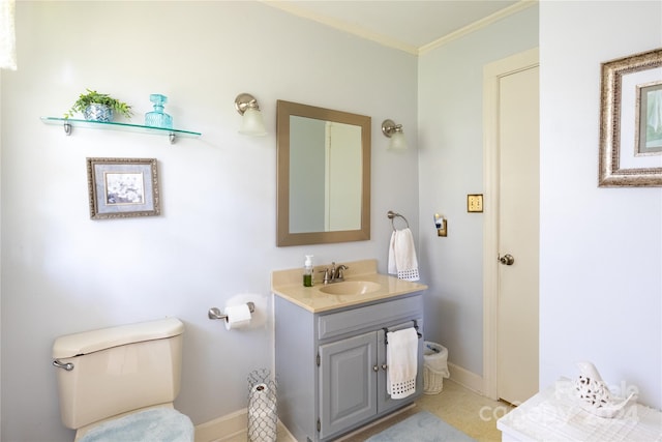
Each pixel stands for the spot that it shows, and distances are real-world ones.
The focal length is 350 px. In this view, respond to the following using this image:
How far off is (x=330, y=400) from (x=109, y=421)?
980mm

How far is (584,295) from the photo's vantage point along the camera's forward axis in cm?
119

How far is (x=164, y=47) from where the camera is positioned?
173 centimetres

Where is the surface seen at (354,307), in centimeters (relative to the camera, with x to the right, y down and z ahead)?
(12, 46, 183)

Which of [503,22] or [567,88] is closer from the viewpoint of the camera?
[567,88]

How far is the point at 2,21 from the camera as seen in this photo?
1118mm

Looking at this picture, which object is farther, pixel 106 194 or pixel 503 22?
pixel 503 22

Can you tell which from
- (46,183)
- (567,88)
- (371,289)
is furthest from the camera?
(371,289)

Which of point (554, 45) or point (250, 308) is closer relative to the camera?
point (554, 45)

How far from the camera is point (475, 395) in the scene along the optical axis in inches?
93.4

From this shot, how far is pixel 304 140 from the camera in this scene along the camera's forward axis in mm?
2162

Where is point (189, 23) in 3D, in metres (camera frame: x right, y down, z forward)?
(-0.73, -1.02, 1.78)

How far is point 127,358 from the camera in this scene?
1504mm

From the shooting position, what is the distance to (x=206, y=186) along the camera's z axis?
186cm

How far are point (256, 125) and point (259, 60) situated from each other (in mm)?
454

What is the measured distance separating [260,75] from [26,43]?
3.39ft

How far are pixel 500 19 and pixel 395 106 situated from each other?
0.83m

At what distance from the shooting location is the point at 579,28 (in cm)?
119

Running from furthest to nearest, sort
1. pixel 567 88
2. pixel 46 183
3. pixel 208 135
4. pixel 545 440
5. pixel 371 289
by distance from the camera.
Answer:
pixel 371 289, pixel 208 135, pixel 46 183, pixel 567 88, pixel 545 440

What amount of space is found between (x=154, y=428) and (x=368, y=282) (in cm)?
137

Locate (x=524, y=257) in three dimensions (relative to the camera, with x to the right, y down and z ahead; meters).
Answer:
(1.20, 0.22, 2.15)

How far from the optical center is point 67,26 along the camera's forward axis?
151 centimetres

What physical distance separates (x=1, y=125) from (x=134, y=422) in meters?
1.31
